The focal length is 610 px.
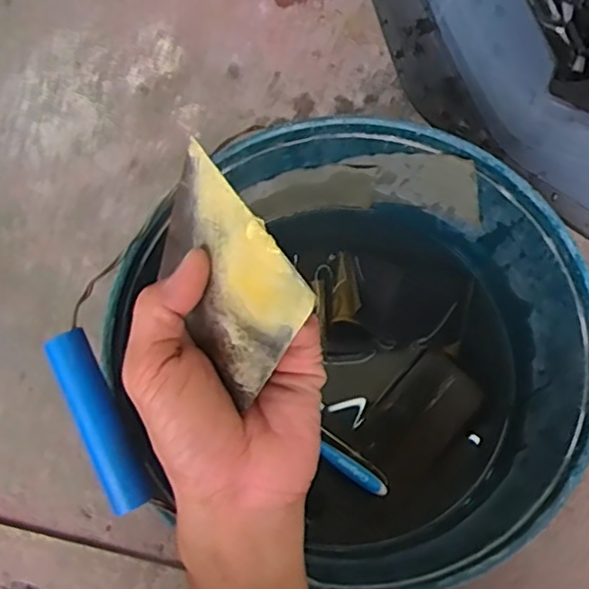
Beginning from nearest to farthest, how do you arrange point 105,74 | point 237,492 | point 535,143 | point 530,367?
point 237,492, point 530,367, point 535,143, point 105,74

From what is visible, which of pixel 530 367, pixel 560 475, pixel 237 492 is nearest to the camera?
pixel 237 492

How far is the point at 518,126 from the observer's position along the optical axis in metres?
0.518

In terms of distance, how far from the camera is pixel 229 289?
0.286m

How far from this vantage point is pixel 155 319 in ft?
0.931

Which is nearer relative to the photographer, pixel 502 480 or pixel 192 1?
pixel 502 480

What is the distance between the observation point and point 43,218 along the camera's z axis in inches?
30.27

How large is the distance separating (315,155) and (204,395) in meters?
0.233

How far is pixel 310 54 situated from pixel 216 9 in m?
0.144

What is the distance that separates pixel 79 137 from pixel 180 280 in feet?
1.905

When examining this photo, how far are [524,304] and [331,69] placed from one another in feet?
1.535

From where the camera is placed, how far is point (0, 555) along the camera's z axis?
66.9cm

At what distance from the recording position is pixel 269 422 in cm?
28.7

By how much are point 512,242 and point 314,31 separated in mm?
507

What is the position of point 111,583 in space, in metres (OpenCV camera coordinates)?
(-0.194, 0.306, 0.652)

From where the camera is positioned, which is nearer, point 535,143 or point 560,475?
point 560,475

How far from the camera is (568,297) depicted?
1.336 feet

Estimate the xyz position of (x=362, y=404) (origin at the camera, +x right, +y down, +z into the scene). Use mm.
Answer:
(53, 86, 481)

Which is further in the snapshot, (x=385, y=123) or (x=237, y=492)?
(x=385, y=123)

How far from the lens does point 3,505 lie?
68.4 centimetres

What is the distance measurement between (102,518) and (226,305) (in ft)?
1.601

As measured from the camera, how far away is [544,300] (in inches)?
17.31

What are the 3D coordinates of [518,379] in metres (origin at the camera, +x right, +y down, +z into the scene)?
(0.172, 0.065, 0.471)
